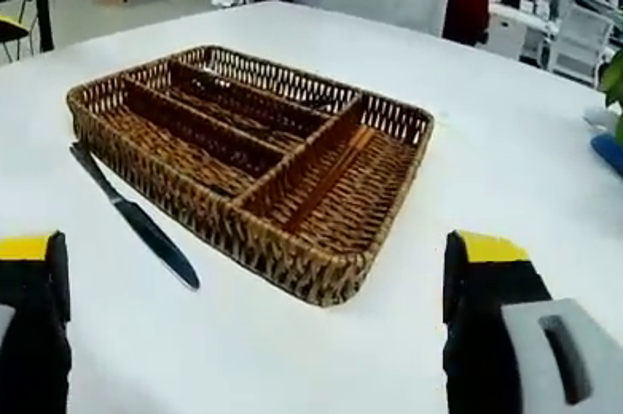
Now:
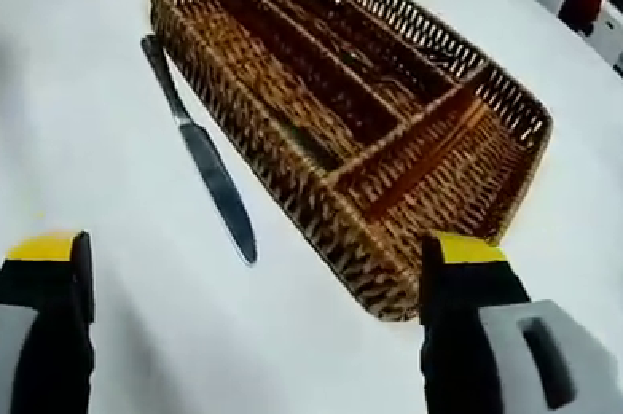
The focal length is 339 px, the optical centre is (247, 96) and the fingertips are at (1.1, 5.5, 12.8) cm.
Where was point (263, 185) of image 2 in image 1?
[191, 232]
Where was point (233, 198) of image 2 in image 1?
[169, 247]
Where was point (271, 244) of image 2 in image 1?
[208, 272]
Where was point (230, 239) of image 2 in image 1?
[174, 276]
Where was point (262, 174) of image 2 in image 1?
[187, 223]
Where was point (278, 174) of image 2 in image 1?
[198, 218]
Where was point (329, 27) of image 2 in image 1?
[221, 107]
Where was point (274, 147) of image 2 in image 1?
[189, 197]
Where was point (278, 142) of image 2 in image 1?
[190, 190]
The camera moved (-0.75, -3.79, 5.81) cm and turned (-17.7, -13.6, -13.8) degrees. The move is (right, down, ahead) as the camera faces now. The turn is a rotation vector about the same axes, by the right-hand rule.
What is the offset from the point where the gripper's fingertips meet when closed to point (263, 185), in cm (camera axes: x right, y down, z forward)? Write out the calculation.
Same point in image 1: (191, 232)
Lens distortion: too large to triangulate
Depth by eye: about 21.8 cm
Right of the camera: about 1.0 cm
Down from the camera: about 5.9 cm
Offset = (right, down, depth) - fingertips = (1.0, 5.9, 21.8) - (1.1, 5.5, 12.8) = (-0.1, 0.4, 9.0) cm
Is that point where the fingertips would close? no
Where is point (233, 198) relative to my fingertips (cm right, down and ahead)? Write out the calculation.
Same point in image 1: (169, 247)
Lens distortion: too large to triangulate
Depth by eye: about 20.7 cm
Right of the camera: about -0.9 cm
Down from the camera: about 6.5 cm
Offset = (right, down, depth) - fingertips = (-0.9, 6.5, 20.7) - (1.1, 5.5, 12.8) = (-2.0, 1.0, 7.9) cm
Is that point where the fingertips would close? no
